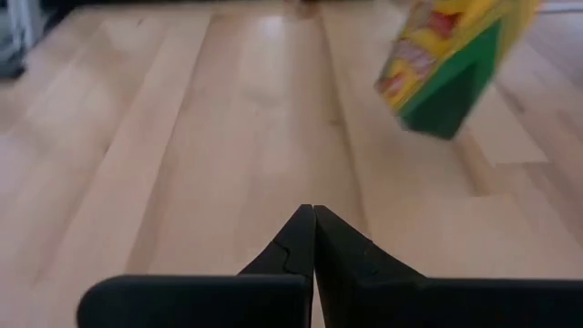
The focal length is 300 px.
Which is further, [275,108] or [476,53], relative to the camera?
[275,108]

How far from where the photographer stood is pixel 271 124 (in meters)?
0.236

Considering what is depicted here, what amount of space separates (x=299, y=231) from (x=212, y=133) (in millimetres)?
170

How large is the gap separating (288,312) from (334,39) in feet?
1.077

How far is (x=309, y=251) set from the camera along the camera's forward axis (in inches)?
2.73

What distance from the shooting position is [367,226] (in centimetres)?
17.6

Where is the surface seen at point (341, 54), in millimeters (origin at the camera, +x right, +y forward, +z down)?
(53, 300, -114)

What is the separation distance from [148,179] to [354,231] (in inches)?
6.72

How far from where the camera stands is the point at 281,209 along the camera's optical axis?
7.32 inches

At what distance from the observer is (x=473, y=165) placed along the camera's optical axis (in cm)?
20.2

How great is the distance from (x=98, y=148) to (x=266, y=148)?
0.130 meters

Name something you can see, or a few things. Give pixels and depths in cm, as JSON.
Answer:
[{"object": "box", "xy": [446, 64], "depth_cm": 14.0}]

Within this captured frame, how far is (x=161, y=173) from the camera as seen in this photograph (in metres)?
0.208

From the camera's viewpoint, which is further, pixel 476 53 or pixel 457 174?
pixel 457 174

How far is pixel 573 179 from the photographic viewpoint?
0.191 meters

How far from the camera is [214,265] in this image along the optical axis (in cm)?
16.4

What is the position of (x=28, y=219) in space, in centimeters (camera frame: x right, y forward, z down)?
(-16.7, 18.8, 3.4)

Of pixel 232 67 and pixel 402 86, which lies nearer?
pixel 402 86
